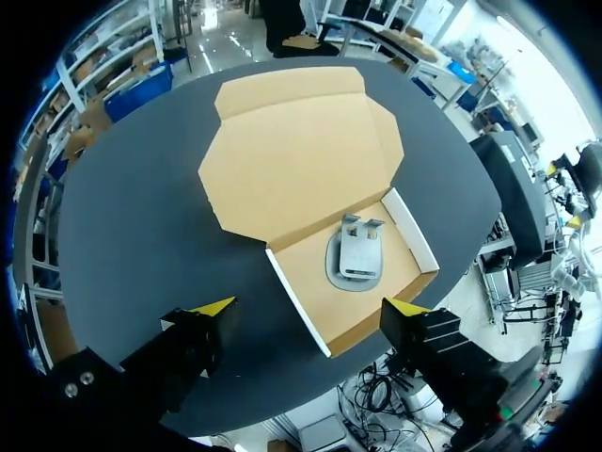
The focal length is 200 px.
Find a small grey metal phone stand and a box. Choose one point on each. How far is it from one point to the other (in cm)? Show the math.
Small grey metal phone stand: at (354, 250), depth ≈ 25.4 cm
Box: at (306, 153), depth ≈ 20.6 cm
Offset across the image ≈ 12.7 cm
Depth offset = 25.4 - 20.6 = 4.8 cm
Distance = √(offset across the image² + depth offset²) = √(12.7² + 4.8²) = 13.6 cm
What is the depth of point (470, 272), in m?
1.183
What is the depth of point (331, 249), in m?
0.267
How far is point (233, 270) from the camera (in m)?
0.237
